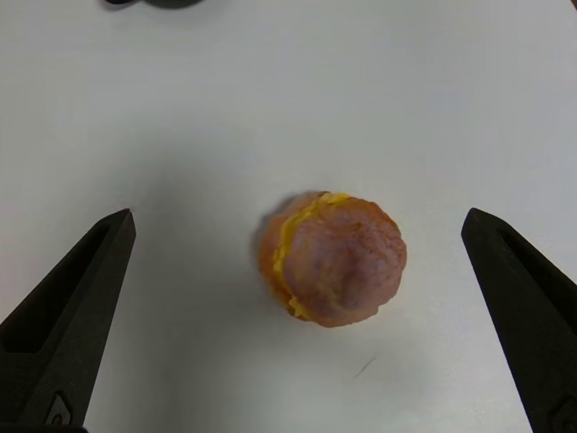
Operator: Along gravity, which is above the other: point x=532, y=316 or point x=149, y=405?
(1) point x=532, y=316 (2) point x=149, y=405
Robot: 1
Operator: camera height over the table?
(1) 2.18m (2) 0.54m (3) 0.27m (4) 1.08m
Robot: 3
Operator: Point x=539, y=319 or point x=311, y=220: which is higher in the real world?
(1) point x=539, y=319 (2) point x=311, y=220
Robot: 1
